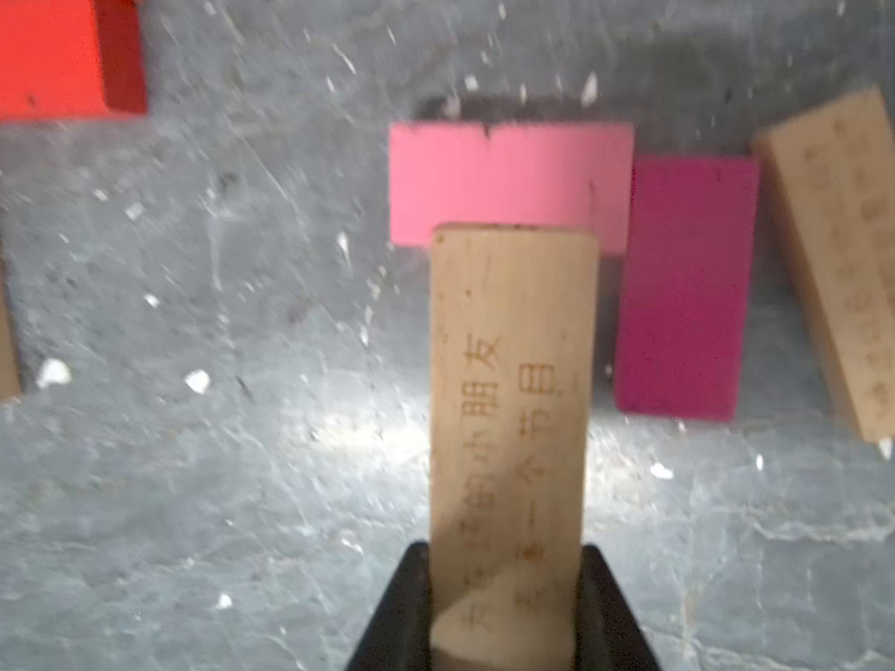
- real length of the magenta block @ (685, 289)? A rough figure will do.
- 0.06 m
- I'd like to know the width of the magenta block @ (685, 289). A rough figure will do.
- 0.03 m
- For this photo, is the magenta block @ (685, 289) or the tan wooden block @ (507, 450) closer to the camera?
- the tan wooden block
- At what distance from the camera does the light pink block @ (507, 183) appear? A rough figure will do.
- 0.12 m
